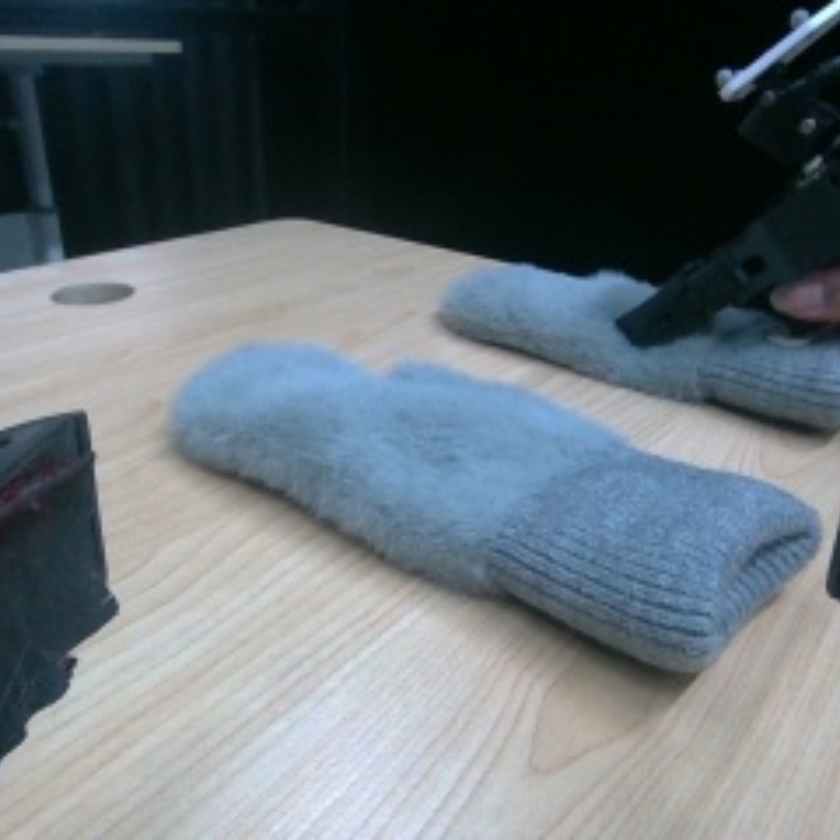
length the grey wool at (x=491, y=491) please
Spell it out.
two hundred ten millimetres

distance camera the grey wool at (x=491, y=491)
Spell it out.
two hundred thirty millimetres

